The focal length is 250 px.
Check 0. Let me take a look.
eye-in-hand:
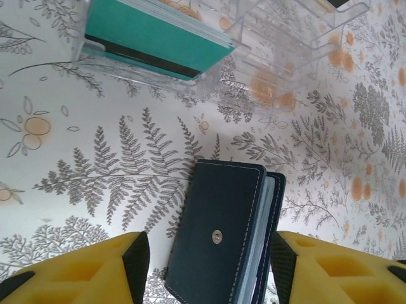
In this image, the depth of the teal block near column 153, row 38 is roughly 15 cm.
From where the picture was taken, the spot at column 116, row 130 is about 18 cm away.
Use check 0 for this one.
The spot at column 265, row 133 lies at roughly 27 cm from the camera.
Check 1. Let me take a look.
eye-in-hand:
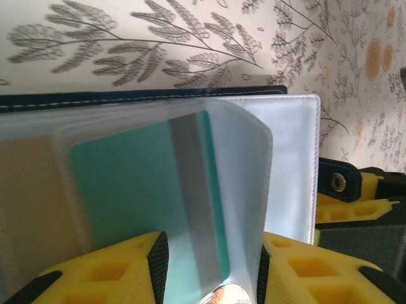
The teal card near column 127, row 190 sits 9 cm from the camera.
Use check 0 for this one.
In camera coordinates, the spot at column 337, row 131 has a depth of 36 cm.
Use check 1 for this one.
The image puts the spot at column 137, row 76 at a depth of 9 cm.
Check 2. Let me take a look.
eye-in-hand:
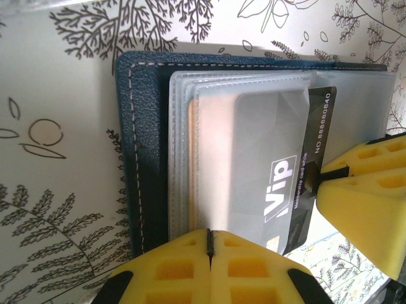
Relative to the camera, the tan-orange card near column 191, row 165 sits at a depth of 8 cm.
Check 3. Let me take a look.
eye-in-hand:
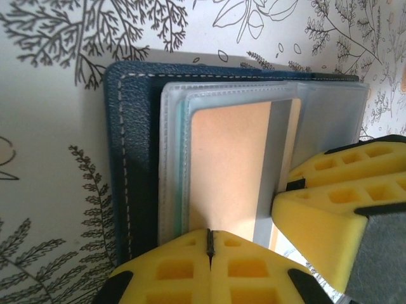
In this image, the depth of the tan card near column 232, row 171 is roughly 9 cm.
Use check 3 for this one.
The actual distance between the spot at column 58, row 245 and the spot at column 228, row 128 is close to 6 cm.
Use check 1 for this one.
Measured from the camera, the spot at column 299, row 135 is 11 cm away.
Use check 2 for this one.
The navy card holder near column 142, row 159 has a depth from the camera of 7 cm.
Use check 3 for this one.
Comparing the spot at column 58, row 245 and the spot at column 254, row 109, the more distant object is the spot at column 254, row 109.
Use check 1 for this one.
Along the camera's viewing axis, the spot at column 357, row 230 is 11 cm out.
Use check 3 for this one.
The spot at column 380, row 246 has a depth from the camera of 8 cm.
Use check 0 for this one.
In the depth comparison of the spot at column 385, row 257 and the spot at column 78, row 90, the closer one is the spot at column 78, row 90.
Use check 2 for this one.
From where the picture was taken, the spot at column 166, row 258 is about 7 cm away.
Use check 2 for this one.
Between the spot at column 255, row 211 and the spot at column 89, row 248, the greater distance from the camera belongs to the spot at column 255, row 211.
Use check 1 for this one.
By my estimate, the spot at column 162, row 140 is 10 cm from the camera.
